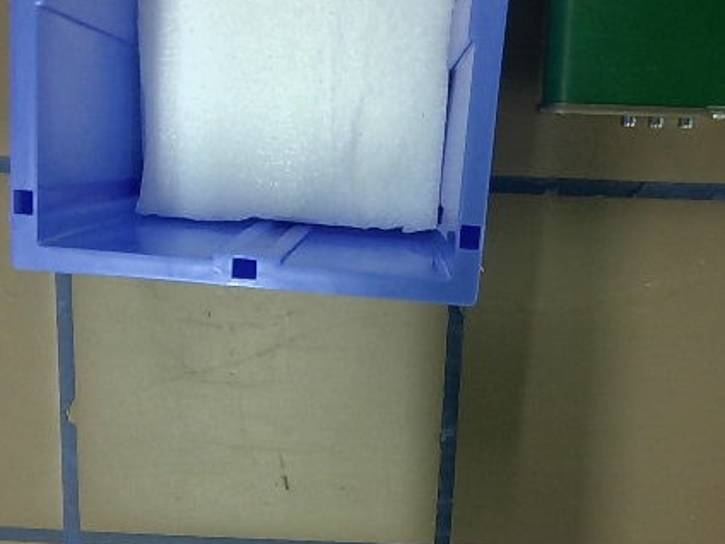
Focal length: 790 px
Pixel (313,461) is how far from the camera?
499 millimeters
What distance is pixel (308,450) from the camera at?
498 millimeters
Let me know the depth of pixel (409,242).
431 millimeters
Can you tell if pixel (310,262) is more than 500 millimeters away from the camera? (Y/N)
N
